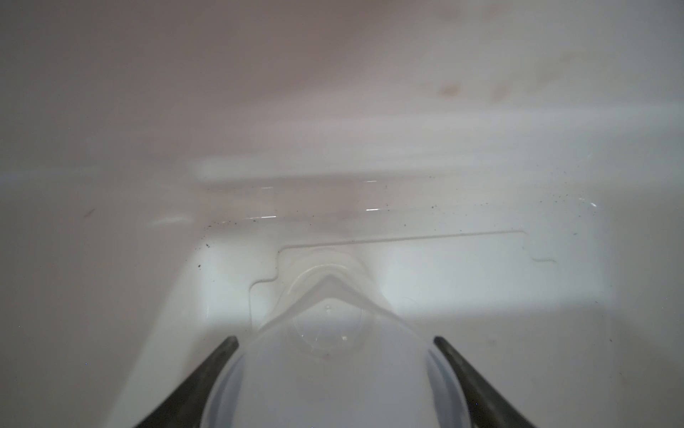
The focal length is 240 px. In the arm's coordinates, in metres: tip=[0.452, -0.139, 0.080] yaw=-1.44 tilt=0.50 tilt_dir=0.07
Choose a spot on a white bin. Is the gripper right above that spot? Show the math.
White bin: pixel (469, 208)
Spot straight below the gripper: (327, 298)
Offset right in the picture: about 0.095 m
Offset up in the picture: about 0.055 m
Picture right, in the arm's axes = (cos(yaw), sin(yaw)) = (cos(-1.44), sin(-1.44)) = (0.130, -0.991)
Picture up, in the arm's axes = (-sin(yaw), cos(yaw)) = (0.991, 0.130)
Move = offset right * picture right + offset up * picture up = 0.095 * (0.130, -0.991) + 0.055 * (0.991, 0.130) = (0.067, -0.087) m
New position = tip + move = (0.452, -0.139) + (0.067, -0.087) = (0.519, -0.226) m
Length of the move = sqrt(0.067^2 + (-0.087)^2) = 0.110 m
Lined up (within 0.02 m)? 0.110 >= 0.02, so no
